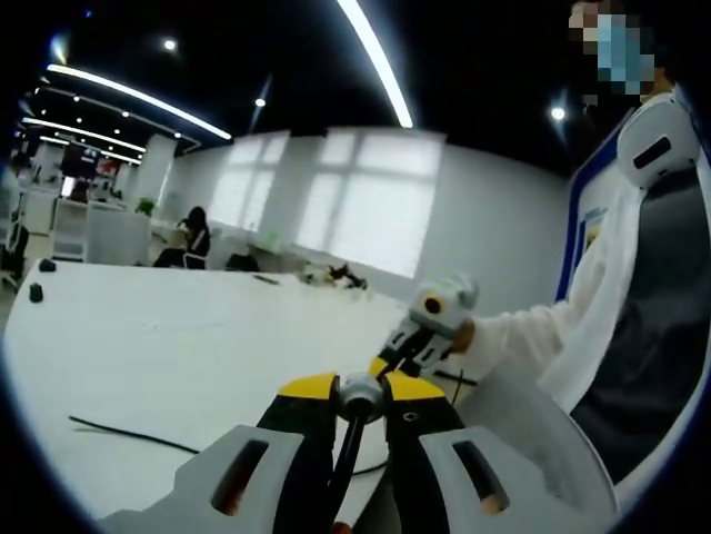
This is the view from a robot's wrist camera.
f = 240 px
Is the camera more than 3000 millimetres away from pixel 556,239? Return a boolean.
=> false
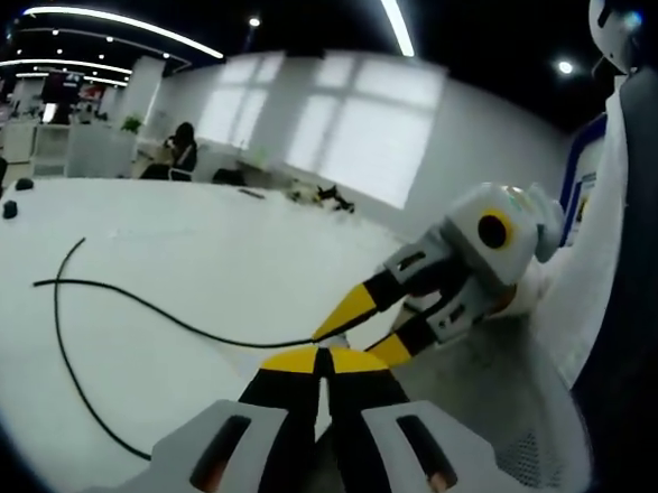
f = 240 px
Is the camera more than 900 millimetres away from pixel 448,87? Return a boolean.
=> true
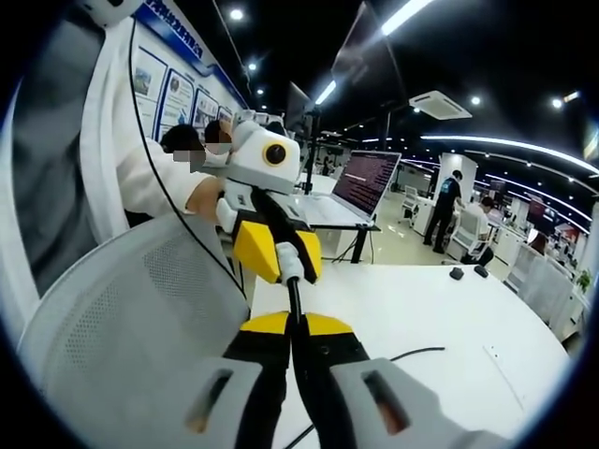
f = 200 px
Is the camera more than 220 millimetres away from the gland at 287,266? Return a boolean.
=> false
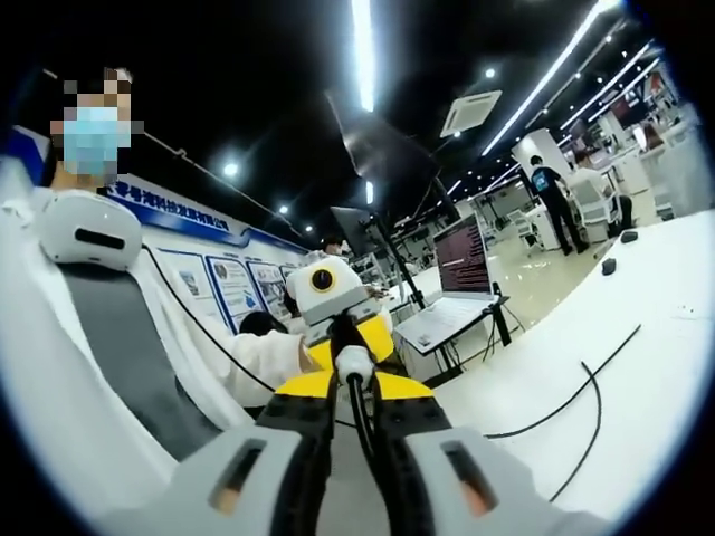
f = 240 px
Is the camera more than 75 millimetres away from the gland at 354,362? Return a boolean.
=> true
